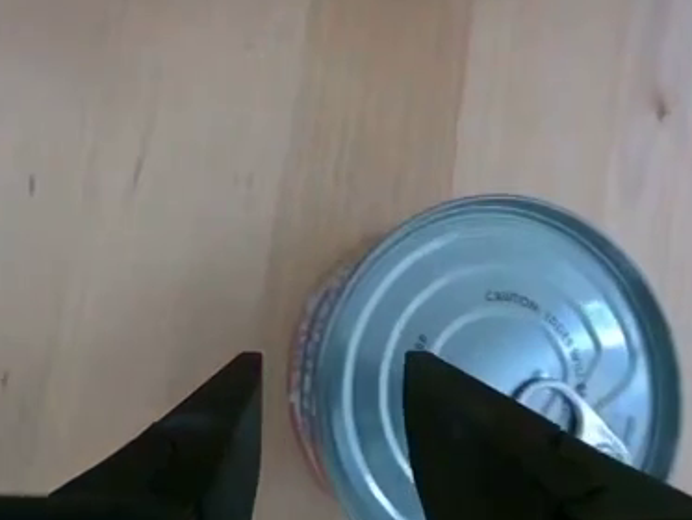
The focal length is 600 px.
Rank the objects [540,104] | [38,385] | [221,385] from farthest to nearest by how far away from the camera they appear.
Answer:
1. [540,104]
2. [38,385]
3. [221,385]

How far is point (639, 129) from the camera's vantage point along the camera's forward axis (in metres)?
0.193

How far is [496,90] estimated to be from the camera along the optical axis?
6.99 inches

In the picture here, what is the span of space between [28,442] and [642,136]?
0.190 meters

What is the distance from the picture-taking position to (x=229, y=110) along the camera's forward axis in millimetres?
151

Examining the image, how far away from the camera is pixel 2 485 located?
126 millimetres

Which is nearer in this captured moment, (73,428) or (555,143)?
(73,428)

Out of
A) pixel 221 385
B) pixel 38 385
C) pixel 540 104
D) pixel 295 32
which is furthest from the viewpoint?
pixel 540 104

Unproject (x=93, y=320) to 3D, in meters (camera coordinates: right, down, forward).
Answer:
(-0.060, 0.014, 0.136)

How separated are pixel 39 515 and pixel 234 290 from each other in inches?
4.58

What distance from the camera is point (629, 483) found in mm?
65

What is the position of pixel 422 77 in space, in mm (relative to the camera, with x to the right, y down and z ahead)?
(20, -50, 170)

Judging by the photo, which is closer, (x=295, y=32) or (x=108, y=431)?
(x=108, y=431)

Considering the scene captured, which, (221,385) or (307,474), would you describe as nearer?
(221,385)

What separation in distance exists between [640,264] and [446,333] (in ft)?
0.279

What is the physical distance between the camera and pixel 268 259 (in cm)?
15.1

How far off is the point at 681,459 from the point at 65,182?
7.40 inches

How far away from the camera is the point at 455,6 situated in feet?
0.576

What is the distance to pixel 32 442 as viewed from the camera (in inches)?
5.07

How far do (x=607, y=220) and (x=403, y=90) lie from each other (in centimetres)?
7.1

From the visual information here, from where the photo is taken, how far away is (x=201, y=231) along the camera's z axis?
14.6cm

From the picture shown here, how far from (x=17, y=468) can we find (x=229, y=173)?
0.086m

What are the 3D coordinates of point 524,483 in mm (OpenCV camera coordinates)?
(18, 24, 66)
